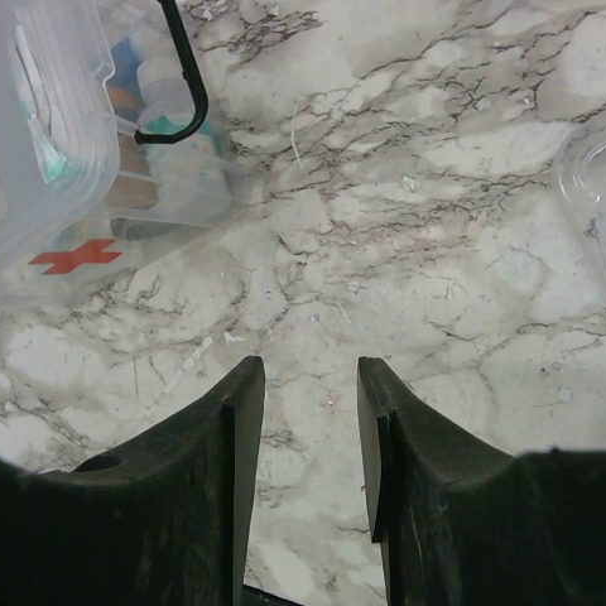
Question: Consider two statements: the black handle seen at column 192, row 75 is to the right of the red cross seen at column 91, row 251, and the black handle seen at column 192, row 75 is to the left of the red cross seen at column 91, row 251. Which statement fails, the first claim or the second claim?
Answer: the second claim

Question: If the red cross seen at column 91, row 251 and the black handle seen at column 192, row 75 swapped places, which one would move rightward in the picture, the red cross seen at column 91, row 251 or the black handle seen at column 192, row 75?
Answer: the red cross

